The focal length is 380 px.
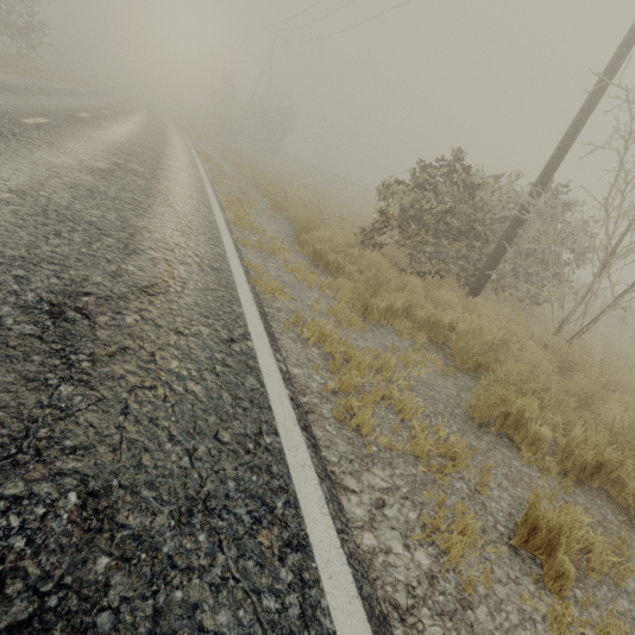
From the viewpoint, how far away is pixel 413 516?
2.37 meters

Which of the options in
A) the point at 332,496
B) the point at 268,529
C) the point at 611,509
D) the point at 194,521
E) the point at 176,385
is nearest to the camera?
the point at 194,521

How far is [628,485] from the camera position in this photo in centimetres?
354

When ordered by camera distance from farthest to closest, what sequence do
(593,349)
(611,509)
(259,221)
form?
(593,349), (259,221), (611,509)

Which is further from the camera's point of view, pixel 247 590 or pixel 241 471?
pixel 241 471

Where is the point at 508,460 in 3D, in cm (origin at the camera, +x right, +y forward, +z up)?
(168, 342, -125)

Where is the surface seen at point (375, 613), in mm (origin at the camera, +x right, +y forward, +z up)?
(240, 1652, -1225)

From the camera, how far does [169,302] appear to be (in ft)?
10.3

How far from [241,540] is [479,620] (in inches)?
50.5

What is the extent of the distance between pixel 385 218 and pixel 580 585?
25.5 feet

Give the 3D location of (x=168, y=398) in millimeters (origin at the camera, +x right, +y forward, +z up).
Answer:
(-831, 2146, -448)

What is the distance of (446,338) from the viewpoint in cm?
598

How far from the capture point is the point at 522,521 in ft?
8.11

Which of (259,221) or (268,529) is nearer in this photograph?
(268,529)

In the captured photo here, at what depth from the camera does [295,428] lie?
2430 millimetres

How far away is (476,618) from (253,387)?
1.71 meters

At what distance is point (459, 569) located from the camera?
6.91 ft

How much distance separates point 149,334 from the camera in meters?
2.61

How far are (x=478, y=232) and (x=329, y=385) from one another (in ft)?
22.7

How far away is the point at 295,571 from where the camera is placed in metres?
1.61

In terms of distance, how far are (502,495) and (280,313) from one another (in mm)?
2654

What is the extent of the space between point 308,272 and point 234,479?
15.2 ft

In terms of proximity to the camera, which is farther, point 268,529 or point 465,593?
point 465,593
